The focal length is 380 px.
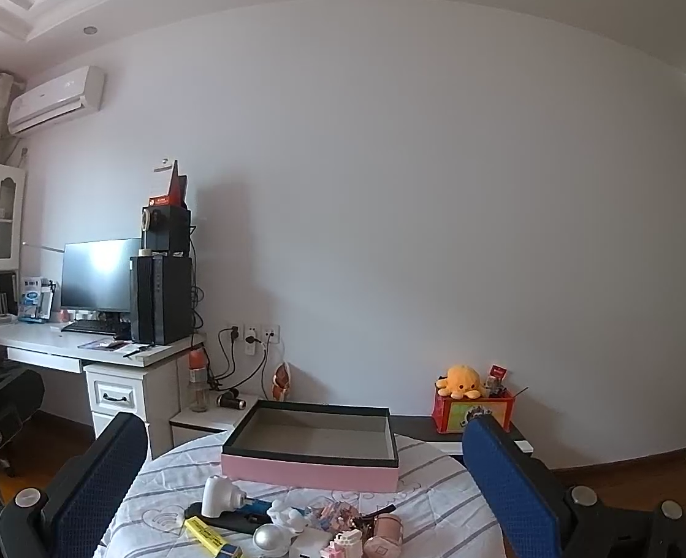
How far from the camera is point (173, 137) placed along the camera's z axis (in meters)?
1.740

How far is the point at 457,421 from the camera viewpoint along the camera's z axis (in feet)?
4.689

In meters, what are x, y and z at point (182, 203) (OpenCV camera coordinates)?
(-0.705, -0.346, 1.562)

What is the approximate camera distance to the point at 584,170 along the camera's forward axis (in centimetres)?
161.8

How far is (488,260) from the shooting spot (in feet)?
5.383

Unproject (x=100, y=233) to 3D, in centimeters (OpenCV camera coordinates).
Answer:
(-131.4, -27.7, 175.6)

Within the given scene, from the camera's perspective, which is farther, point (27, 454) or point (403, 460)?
point (27, 454)

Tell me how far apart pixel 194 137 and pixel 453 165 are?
1280mm

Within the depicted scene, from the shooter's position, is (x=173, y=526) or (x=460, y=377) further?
(x=460, y=377)

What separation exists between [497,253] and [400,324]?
0.561 m

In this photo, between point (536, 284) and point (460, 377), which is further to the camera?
point (536, 284)

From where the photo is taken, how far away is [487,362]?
163.3cm

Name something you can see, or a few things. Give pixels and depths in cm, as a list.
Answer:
- white desk (72, 350): 121.5 cm
- white charger (307, 555): 34.5 cm
- pink open box (310, 470): 51.9 cm
- pink round case (382, 540): 35.9 cm
- silver dome (271, 540): 34.8 cm
- yellow highlighter (212, 534): 36.2 cm

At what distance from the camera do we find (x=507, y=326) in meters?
1.630

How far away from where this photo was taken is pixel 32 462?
4.282ft

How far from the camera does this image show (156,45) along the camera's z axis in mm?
1762

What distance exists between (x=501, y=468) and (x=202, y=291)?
177.0 cm

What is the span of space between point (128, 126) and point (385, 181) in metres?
1.447
